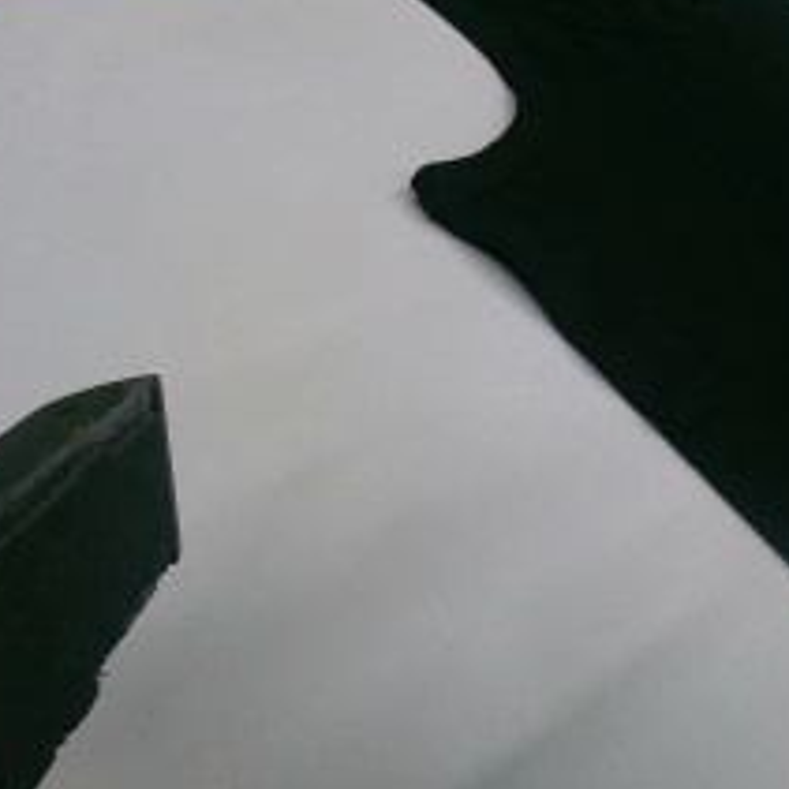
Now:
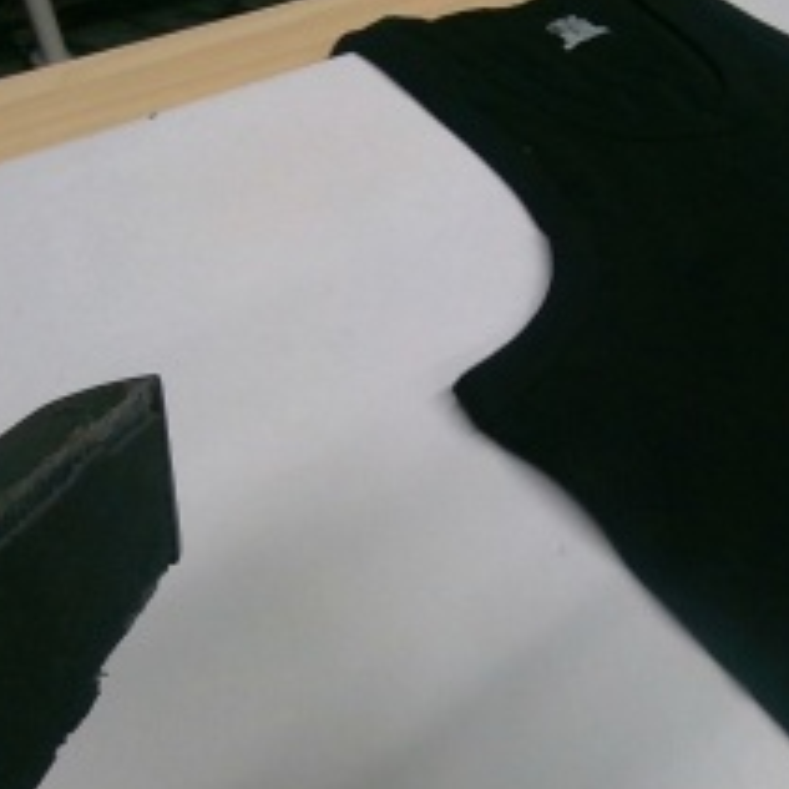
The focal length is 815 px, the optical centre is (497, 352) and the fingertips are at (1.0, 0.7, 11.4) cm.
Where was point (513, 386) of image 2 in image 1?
[470, 185]
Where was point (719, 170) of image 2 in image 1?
[683, 63]
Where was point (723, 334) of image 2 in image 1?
[671, 177]
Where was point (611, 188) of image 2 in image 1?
[579, 65]
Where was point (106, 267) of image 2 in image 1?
[99, 72]
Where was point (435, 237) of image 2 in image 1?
[411, 82]
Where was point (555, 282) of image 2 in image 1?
[517, 125]
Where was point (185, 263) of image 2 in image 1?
[174, 77]
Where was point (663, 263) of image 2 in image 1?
[621, 122]
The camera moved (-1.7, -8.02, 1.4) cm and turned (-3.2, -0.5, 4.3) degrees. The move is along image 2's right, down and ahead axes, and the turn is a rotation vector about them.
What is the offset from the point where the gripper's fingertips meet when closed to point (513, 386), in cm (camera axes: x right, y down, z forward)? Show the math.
Same point in image 1: (470, 185)
Lens distortion: small
Without the rotation = (470, 185) rotated by (3.2, 0.5, -4.3) degrees = (462, 139)
Parallax in y = 139 - 386 = -247 px
Pixels from centre = 139 - 352 = -213 px
Depth = (focal length * move down - pixels from centre * move ahead) / parallax = (815 * (-8.02) - (-213) * 1.4) / (-247) = (-6536.3 - (-298.2)) / (-247) = -6238.1 / (-247) = 25.3 cm
Right of the camera = (x - centre x) * depth / focal length = (513 - 497) * 25.3 / 815 = 0.5 cm
Down from the camera = (y - centre y) * depth / focal length = (386 - 352) * 25.3 / 815 = 1.1 cm
From the fingertips = (right, down, depth) - fingertips = (0.5, 1.1, 25.3) - (1.0, 0.7, 11.4) = (-0.5, 0.4, 13.9) cm
Is that point where the fingertips would close? no
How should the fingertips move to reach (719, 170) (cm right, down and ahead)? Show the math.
Same point in image 1: (683, 63)
Lens distortion: small
Without the rotation = (683, 63) rotated by (3.2, 0.5, -4.3) degrees = (670, -4)
Parallax in y = -4 - 170 = -174 px
Pixels from centre = -4 - 352 = -356 px
Depth = (focal length * move down - pixels from centre * move ahead) / parallax = (815 * (-8.02) - (-356) * 1.4) / (-174) = (-6536.3 - (-498.4)) / (-174) = -6037.9 / (-174) = 34.7 cm
Right of the camera = (x - centre x) * depth / focal length = (719 - 497) * 34.7 / 815 = 9.5 cm
Down from the camera = (y - centre y) * depth / focal length = (170 - 352) * 34.7 / 815 = -7.7 cm
From the fingertips = (right, down, depth) - fingertips = (9.5, -7.7, 34.7) - (1.0, 0.7, 11.4) = (8.5, -8.4, 23.3) cm
Is that point where the fingertips would close? no
